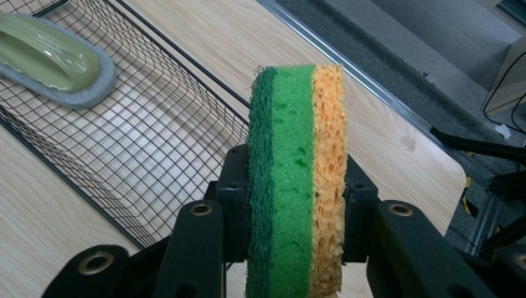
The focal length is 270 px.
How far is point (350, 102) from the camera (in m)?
0.392
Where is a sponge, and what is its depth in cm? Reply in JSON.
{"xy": [298, 122], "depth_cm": 7.1}
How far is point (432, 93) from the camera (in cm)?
122.2
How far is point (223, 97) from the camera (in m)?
0.350
